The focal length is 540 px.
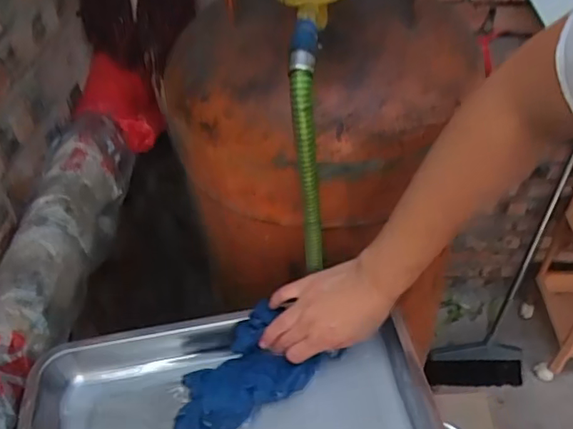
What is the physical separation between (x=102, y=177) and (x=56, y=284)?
22.6 centimetres

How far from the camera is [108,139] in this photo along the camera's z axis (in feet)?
2.911

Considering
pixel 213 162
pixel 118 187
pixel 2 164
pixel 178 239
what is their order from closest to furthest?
pixel 213 162 < pixel 2 164 < pixel 118 187 < pixel 178 239

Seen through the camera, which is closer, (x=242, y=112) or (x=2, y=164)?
(x=242, y=112)

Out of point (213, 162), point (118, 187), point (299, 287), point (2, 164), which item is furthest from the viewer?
point (118, 187)

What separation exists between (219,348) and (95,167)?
1.235 feet

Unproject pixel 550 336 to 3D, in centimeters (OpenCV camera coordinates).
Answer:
(71.3, 32.8, 135.7)

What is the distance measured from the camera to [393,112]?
55.4 centimetres

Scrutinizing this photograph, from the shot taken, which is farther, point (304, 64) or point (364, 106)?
point (364, 106)

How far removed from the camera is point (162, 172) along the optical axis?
131.6cm

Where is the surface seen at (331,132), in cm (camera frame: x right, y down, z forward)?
(4.7, -7.9, 54.5)

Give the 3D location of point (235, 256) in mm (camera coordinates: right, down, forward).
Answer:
(-64, 58, 705)

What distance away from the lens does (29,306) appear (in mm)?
616

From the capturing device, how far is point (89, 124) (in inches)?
34.77

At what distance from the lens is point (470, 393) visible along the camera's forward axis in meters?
1.271

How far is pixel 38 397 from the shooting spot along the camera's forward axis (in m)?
0.552

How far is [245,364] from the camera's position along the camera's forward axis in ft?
1.836

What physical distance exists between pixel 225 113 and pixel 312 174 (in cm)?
14.6

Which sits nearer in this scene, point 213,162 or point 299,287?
point 299,287

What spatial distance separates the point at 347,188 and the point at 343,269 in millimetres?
93

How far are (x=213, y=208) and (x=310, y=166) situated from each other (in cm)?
22.7

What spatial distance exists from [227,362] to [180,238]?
895 mm

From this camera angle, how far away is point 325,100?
21.81 inches
